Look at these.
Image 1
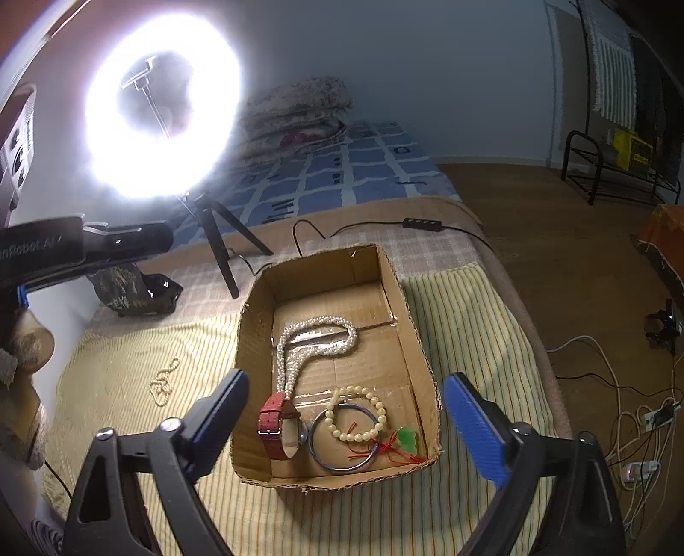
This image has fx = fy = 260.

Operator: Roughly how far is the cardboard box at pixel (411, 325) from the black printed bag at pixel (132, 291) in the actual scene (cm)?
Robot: Estimated: 49.8 cm.
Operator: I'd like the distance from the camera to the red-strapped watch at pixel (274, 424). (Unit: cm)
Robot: That's 19.5 cm.
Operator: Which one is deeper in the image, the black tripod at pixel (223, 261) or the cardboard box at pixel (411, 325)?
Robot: The black tripod.
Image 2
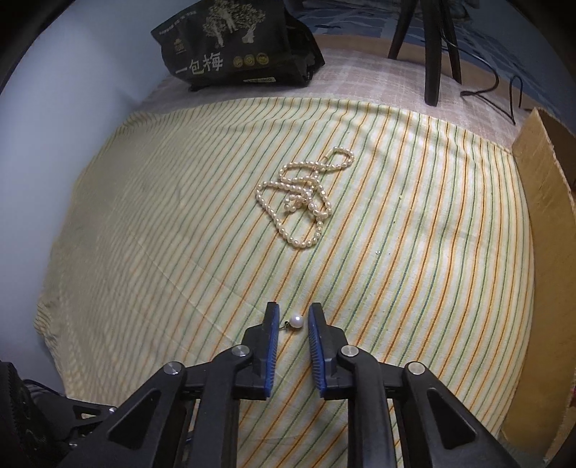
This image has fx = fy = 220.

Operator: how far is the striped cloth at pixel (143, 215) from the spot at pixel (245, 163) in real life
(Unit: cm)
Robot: roughly 11.7 cm
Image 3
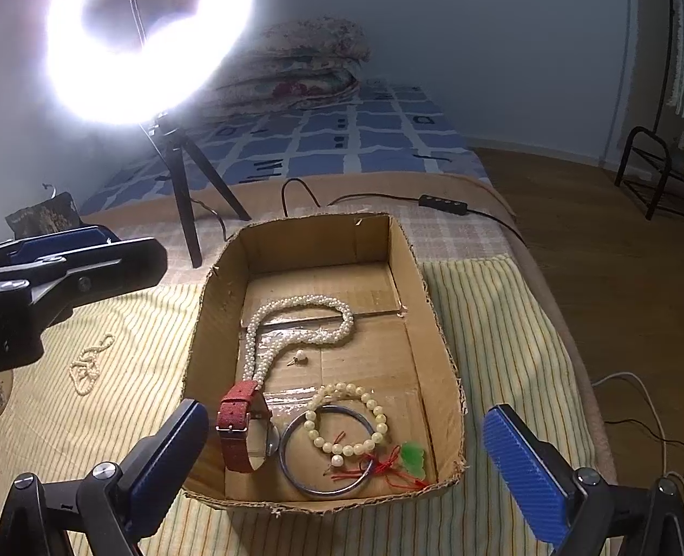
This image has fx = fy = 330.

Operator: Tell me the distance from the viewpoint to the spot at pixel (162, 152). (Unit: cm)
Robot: Roughly 35.5 cm from the viewpoint.
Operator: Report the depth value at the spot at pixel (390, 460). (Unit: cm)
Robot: I'd say 20.2 cm.
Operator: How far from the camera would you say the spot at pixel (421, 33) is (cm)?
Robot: About 119.4 cm from the camera.
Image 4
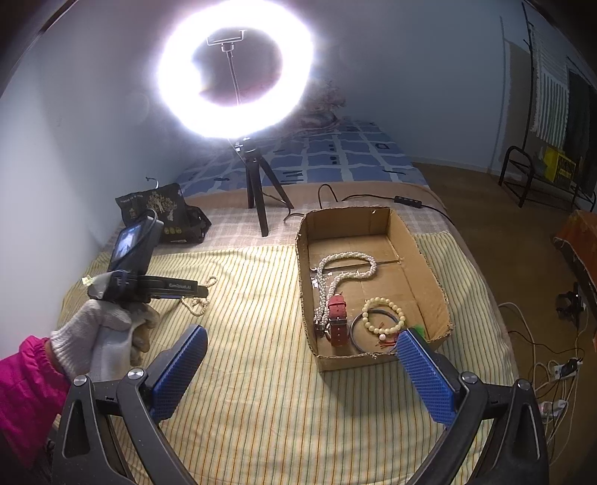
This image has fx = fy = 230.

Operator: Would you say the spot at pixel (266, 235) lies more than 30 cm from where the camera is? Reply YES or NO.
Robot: YES
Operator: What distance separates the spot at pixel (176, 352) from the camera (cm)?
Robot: The spot at pixel (176, 352) sits about 8.2 cm away.
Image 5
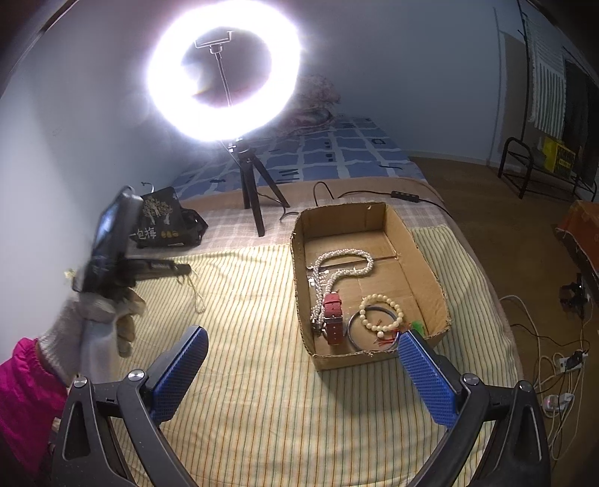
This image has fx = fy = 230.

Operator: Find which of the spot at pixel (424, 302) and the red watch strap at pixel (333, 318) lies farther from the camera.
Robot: the spot at pixel (424, 302)
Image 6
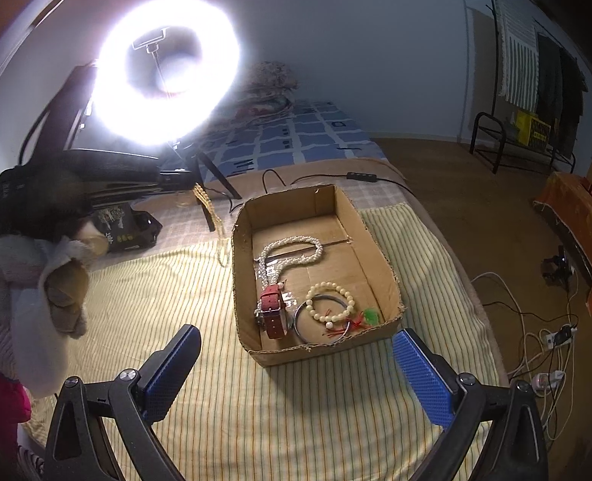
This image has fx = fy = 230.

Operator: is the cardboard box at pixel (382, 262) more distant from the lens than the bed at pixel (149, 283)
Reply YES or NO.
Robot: NO
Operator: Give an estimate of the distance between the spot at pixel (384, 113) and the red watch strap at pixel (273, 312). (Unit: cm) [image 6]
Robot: Best guess: 177.7 cm.
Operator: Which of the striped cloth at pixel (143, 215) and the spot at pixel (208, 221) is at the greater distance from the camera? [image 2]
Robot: That's the striped cloth at pixel (143, 215).
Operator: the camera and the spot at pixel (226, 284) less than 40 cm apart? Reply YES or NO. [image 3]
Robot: YES
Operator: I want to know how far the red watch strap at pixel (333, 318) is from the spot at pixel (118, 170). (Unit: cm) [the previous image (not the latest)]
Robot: I get 85.1 cm.
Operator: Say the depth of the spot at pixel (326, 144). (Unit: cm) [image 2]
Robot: 15.9 cm.
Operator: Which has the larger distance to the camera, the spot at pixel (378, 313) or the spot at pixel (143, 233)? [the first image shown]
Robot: the spot at pixel (378, 313)
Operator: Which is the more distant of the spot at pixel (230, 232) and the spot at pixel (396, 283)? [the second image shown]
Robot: Farther: the spot at pixel (230, 232)
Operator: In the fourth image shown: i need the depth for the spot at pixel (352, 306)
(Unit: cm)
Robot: I'd estimate 32.3 cm.
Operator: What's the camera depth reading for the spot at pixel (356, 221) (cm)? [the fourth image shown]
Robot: It's roughly 41.2 cm from the lens.
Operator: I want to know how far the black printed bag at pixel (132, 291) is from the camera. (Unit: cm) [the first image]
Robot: Approximately 39.1 cm.
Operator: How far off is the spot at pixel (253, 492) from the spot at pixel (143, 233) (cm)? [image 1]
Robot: roughly 25.6 cm
